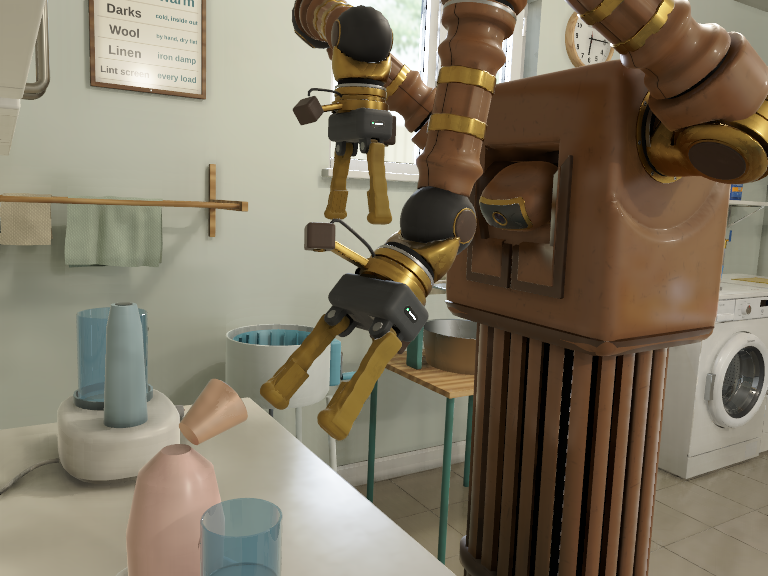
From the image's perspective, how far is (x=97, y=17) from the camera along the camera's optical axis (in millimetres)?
1918

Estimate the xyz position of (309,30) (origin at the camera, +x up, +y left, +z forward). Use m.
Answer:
(0.363, 0.105, 0.884)

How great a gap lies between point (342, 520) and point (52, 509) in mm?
345

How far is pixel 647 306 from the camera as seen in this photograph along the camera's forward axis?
773mm

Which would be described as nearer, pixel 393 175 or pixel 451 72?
pixel 451 72

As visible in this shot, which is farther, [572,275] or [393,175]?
[393,175]

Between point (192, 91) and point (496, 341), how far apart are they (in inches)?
62.69

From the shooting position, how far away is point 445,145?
0.57 meters

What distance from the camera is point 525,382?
915mm

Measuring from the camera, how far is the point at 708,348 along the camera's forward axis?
2.76 m

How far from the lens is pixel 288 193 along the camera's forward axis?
2.33 metres

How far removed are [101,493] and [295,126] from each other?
1.74 metres

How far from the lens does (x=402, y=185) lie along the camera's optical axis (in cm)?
257.7

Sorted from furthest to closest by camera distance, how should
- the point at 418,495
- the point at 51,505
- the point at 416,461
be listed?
the point at 416,461 → the point at 418,495 → the point at 51,505

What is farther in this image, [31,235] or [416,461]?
[416,461]

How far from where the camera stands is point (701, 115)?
0.64 m

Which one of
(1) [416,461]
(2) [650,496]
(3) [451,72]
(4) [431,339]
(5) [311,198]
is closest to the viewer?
(3) [451,72]

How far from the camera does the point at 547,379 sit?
87.7 centimetres

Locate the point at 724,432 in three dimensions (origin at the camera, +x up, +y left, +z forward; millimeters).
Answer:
(-675, -1590, 2924)

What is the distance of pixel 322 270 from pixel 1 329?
1.09 metres

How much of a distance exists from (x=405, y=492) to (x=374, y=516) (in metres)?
1.94

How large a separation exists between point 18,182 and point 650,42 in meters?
1.85

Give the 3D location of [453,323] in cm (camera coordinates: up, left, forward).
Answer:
(-13.8, -27.1, 244.1)
